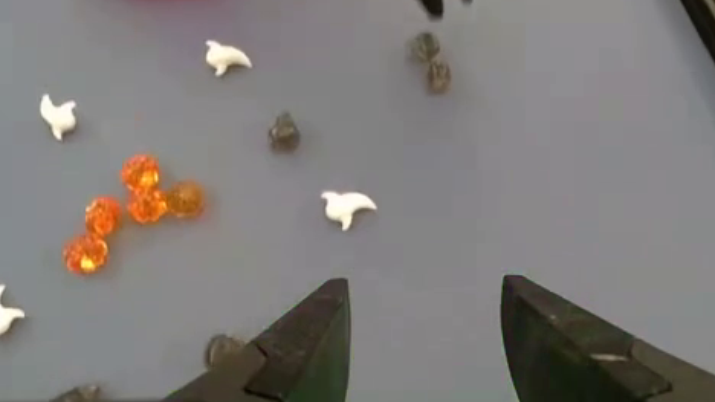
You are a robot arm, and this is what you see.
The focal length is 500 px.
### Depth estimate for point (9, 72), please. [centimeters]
37.0 cm.

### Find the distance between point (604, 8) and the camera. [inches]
16.4 in.

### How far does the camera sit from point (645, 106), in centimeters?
36.5 cm.

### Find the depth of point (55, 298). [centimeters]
28.6 cm.

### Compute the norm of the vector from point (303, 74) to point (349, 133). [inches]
2.5 in.

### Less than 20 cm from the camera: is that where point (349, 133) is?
No.

